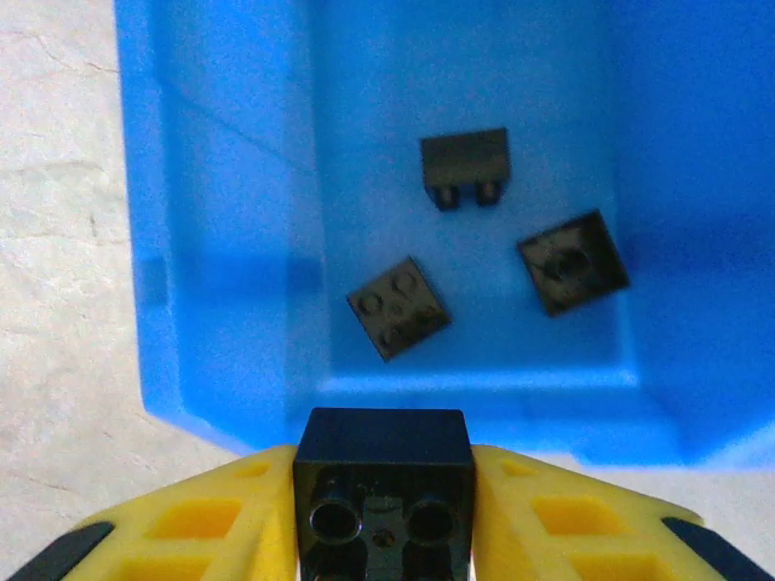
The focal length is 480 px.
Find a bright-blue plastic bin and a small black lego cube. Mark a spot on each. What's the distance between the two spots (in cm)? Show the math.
Bright-blue plastic bin: at (279, 115), depth ~ 17.8 cm
Small black lego cube: at (574, 265), depth ~ 17.6 cm
Gap in the image plane ~ 12.4 cm
Depth gap = 17.8 - 17.6 = 0.2 cm
Straight-line distance = sqrt(gap in the image plane**2 + depth gap**2) = sqrt(12.4**2 + 0.2**2) = 12.4 cm
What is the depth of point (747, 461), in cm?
12.2
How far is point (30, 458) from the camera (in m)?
0.25
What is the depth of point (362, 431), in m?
0.09
